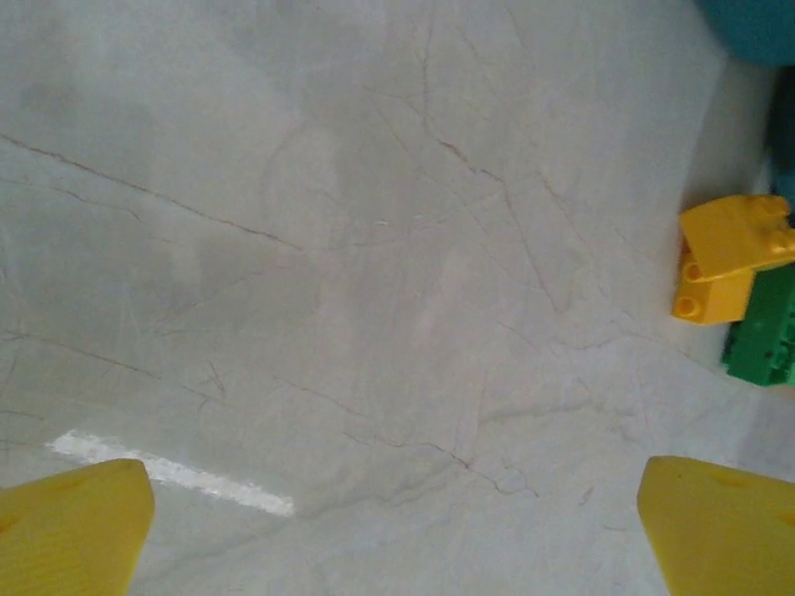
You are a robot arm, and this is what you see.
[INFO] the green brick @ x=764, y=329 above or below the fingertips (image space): Above
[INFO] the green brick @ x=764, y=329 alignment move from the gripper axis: Right: 19 cm / down: 5 cm
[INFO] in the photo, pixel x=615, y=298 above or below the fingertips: Above
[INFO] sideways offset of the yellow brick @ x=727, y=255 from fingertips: Right: 14 cm
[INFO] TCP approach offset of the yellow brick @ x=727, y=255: 12 cm
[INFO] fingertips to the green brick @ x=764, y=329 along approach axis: 15 cm
